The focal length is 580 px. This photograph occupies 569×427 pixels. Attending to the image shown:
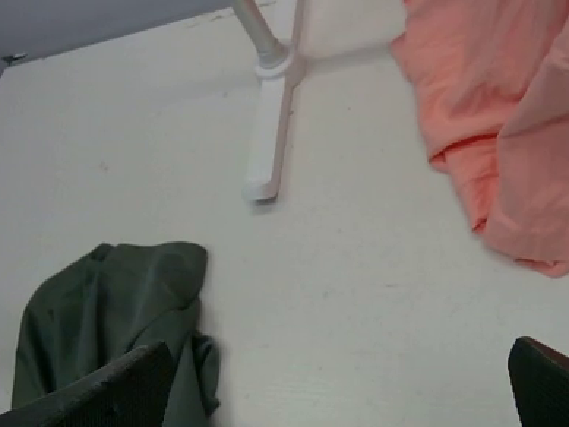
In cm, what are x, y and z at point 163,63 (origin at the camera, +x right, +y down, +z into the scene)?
(-16.2, -20.1, 82.2)

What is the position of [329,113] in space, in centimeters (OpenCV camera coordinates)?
(5.0, -10.7, 63.3)

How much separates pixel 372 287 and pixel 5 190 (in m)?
0.58

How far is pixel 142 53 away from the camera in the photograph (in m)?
0.86

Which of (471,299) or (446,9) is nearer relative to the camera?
(471,299)

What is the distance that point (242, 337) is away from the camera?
1.775 ft

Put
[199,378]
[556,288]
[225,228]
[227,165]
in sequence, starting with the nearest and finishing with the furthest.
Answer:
[556,288], [199,378], [225,228], [227,165]

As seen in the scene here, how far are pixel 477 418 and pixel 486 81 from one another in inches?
10.78

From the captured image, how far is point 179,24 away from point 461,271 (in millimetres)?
575

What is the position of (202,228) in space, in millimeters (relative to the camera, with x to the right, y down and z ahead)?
(-87, 18, 634)

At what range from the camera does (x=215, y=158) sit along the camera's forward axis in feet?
2.23

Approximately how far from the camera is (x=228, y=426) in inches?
19.64

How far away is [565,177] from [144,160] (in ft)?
1.66

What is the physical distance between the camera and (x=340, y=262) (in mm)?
532

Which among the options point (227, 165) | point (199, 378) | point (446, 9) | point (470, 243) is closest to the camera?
point (470, 243)

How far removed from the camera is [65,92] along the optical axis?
900mm

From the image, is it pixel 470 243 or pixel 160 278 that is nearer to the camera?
pixel 470 243

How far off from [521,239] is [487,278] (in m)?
0.05

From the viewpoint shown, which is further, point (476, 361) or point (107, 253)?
point (107, 253)

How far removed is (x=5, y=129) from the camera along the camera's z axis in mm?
926

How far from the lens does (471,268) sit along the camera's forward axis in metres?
0.47

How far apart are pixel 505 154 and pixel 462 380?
0.575 ft

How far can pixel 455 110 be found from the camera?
51.7 centimetres
